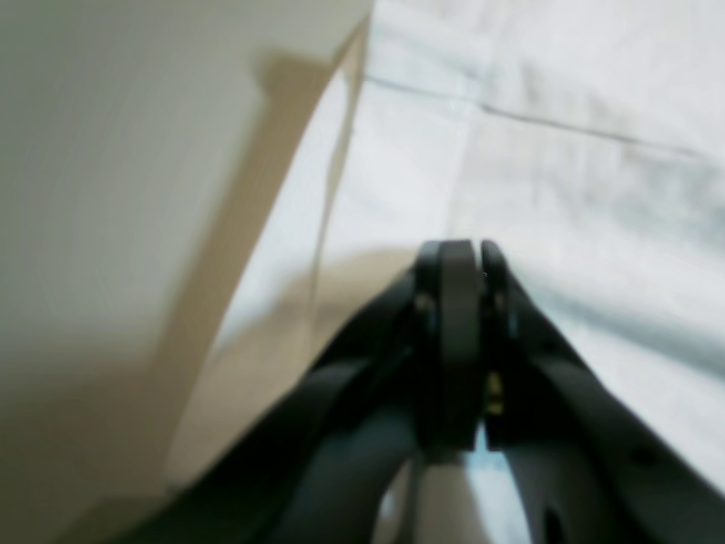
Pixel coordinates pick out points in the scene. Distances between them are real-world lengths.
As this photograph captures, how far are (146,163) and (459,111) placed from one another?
9.3cm

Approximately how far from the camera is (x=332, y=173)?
0.471ft

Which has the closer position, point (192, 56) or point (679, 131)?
point (679, 131)

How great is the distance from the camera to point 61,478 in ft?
0.43

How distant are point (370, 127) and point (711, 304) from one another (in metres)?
0.10

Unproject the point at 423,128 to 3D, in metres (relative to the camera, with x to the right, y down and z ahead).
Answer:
(0.018, -0.041, 0.144)

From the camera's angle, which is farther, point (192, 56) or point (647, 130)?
point (192, 56)

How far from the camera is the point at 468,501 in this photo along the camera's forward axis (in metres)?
0.11

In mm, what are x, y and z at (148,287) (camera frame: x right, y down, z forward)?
(-55, 4, 145)

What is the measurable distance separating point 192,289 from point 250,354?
0.98 inches

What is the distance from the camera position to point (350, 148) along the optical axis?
0.14 meters

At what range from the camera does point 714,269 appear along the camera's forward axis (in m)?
0.11

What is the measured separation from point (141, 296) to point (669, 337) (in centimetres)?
13.6

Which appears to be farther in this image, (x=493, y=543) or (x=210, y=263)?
(x=210, y=263)

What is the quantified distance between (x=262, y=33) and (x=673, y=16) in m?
0.13

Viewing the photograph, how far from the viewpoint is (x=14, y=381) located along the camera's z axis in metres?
0.14

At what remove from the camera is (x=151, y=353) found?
0.14 meters

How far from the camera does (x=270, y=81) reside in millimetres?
161

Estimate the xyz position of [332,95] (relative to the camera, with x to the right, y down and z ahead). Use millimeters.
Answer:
(-8, -52, 154)

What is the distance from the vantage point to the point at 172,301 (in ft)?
0.47

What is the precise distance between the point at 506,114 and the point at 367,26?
0.175 feet
